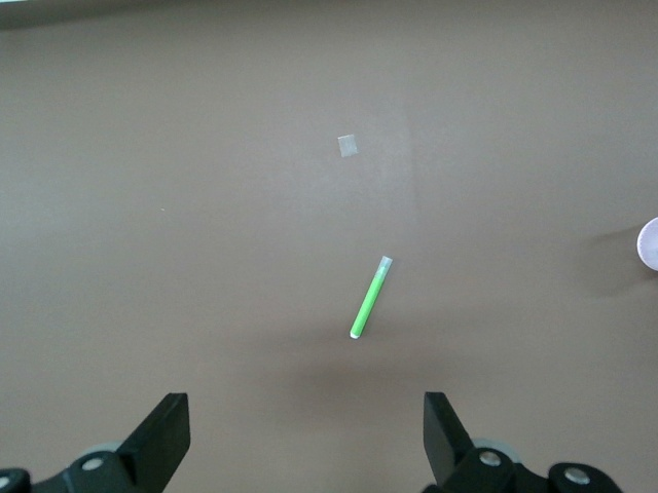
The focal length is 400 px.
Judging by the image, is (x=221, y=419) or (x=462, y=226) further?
(x=221, y=419)

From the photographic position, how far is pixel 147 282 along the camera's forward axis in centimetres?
62.5

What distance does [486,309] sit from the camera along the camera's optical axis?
588 millimetres

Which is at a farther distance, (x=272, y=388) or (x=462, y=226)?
(x=272, y=388)

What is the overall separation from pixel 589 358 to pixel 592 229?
0.19 meters

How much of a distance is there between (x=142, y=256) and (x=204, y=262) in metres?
0.10

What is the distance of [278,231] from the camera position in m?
0.60

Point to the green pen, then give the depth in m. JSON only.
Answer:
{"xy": [370, 296], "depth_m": 0.590}

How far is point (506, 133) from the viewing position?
1.869 ft

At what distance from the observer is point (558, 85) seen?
0.56 m

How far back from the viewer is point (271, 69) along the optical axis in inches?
23.15

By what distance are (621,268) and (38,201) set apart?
2.933 feet

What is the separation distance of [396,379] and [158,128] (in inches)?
20.77

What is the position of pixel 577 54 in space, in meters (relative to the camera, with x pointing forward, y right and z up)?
(0.555, 0.345, 0.276)

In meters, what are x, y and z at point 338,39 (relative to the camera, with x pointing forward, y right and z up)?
(0.578, 0.010, 0.309)

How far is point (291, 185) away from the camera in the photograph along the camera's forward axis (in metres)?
0.60

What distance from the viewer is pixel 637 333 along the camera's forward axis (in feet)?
1.89
